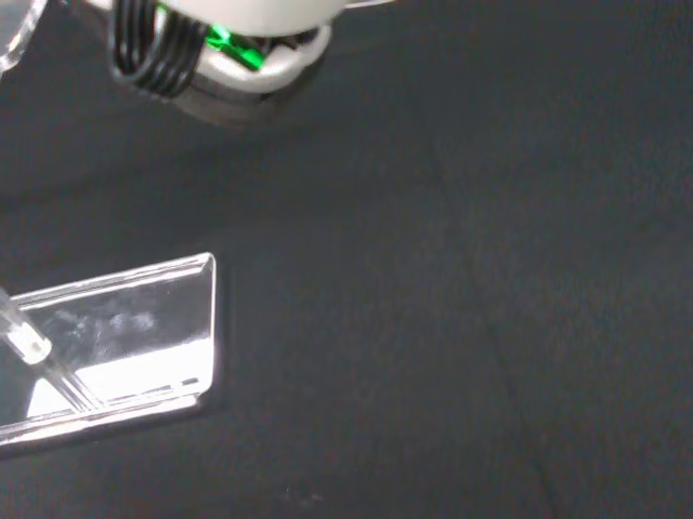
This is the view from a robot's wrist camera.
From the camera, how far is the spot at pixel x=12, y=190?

approx. 19.5 in

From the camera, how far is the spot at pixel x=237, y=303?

approx. 15.1 in

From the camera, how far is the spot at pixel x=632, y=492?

approx. 10.9 in

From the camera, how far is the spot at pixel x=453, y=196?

approx. 16.1 in

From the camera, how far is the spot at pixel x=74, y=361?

approx. 14.7 in

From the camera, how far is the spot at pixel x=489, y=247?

approx. 14.8 in

